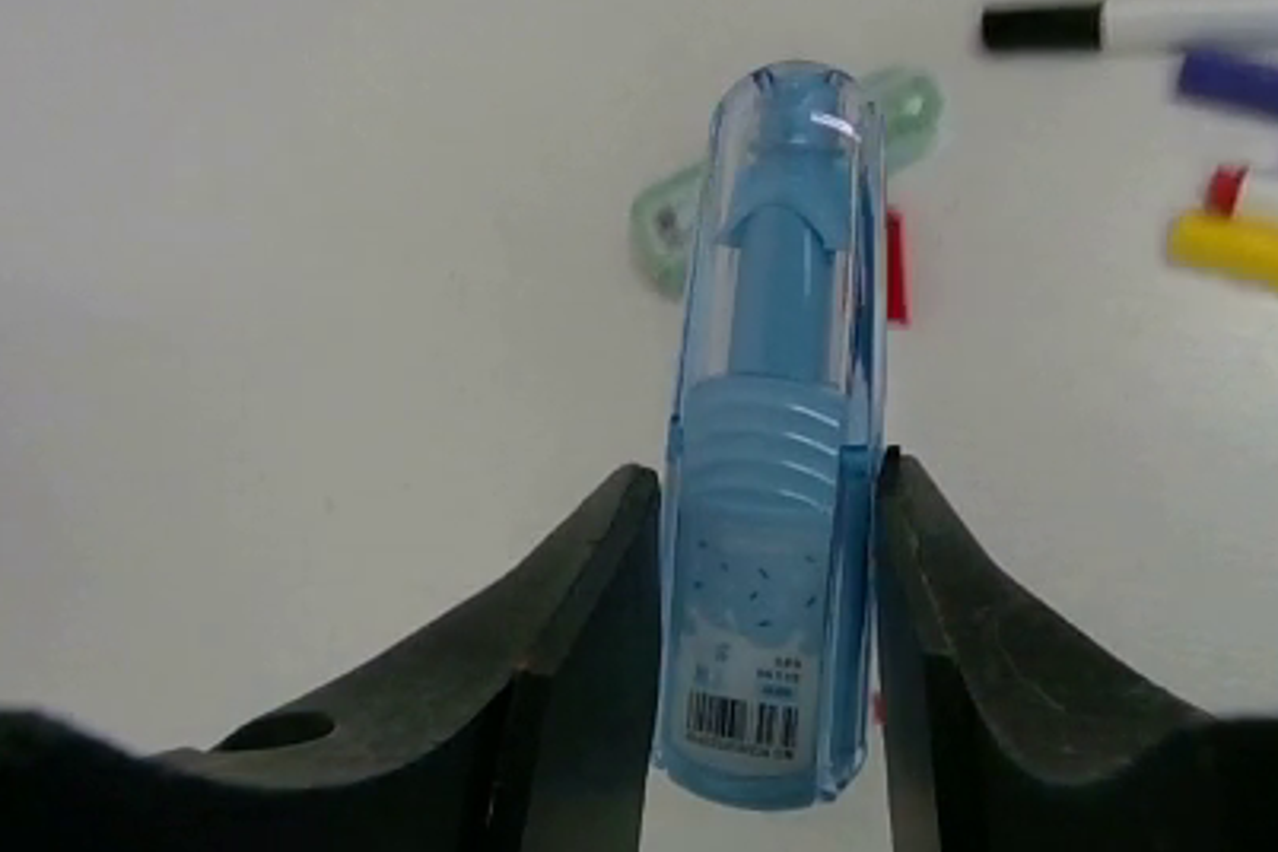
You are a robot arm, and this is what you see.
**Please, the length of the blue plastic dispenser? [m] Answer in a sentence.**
I make the blue plastic dispenser about 0.090 m.

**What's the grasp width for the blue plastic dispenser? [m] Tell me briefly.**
0.025 m or so.

